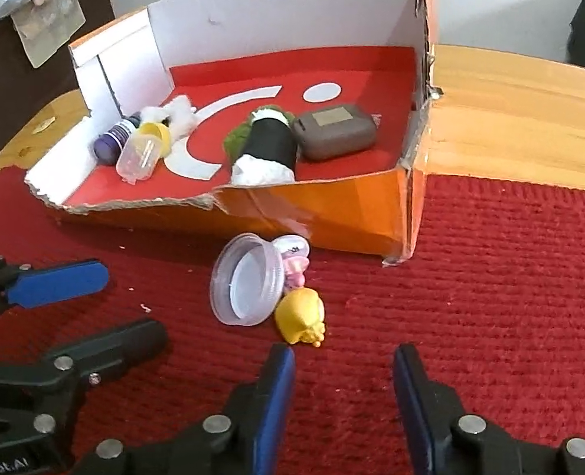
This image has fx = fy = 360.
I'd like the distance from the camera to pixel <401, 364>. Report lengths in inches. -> 4 inches
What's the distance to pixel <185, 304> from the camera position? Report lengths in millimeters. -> 177 millimeters
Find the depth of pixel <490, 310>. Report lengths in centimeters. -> 14 centimeters
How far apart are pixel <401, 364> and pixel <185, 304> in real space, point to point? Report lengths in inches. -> 5 inches
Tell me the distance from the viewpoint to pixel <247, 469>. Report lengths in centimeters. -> 6 centimeters
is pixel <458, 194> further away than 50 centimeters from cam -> No
